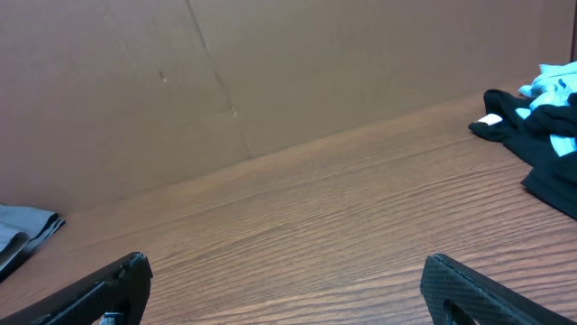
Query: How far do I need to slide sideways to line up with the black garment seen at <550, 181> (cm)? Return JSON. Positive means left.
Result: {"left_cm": -27.9}
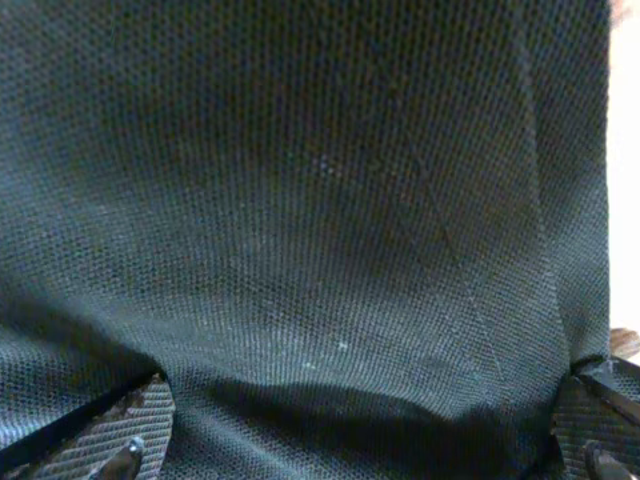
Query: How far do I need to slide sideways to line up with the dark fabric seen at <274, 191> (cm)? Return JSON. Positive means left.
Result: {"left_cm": 1.5}
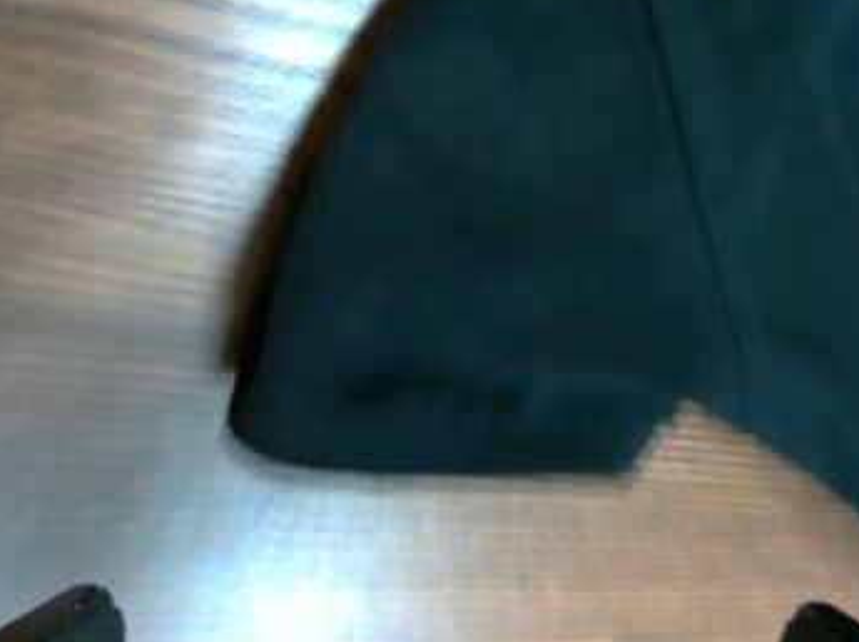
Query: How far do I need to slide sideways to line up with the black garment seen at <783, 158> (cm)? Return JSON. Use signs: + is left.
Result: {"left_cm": -8.4}
